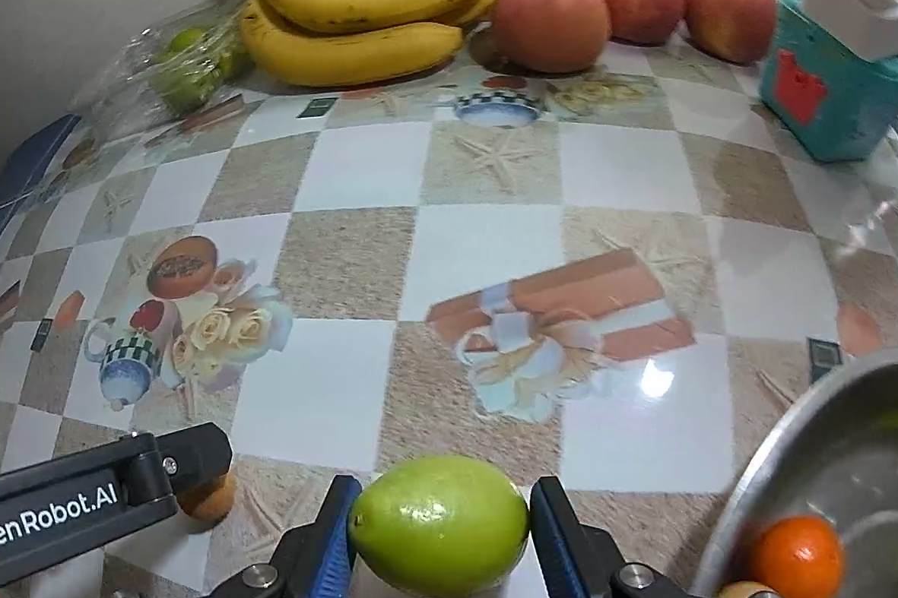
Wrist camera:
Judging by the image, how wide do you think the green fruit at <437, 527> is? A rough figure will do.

I'd put it at 40 millimetres.

